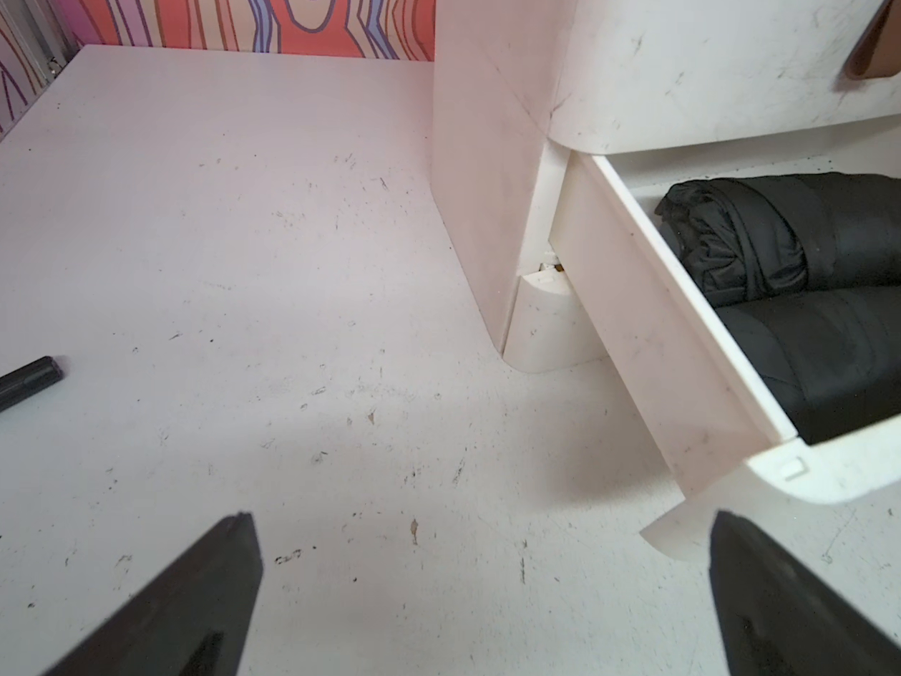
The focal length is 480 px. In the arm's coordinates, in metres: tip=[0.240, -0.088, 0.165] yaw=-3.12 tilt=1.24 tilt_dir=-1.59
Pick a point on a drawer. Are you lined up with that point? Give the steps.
Drawer: pixel (723, 63)
Going straight down, the gripper lands at: (440, 664)
Offset right in the picture ~ 0.086 m
Offset up in the picture ~ 0.145 m
Picture right, in the arm's axes = (cos(yaw), sin(yaw)) = (cos(-3.12), sin(-3.12)) = (-1.000, -0.022)
Picture up, in the arm's axes = (-sin(yaw), cos(yaw)) = (0.022, -1.000)
Move = offset right * picture right + offset up * picture up = 0.086 * (-1.000, -0.022) + 0.145 * (0.022, -1.000) = (-0.083, -0.147) m
Target = tip + move = (0.240, -0.088) + (-0.083, -0.147) = (0.157, -0.235) m
Length of the move = sqrt((-0.083)**2 + (-0.147)**2) = 0.169 m
Lined up (within 0.02 m)? 0.169 >= 0.02, so no
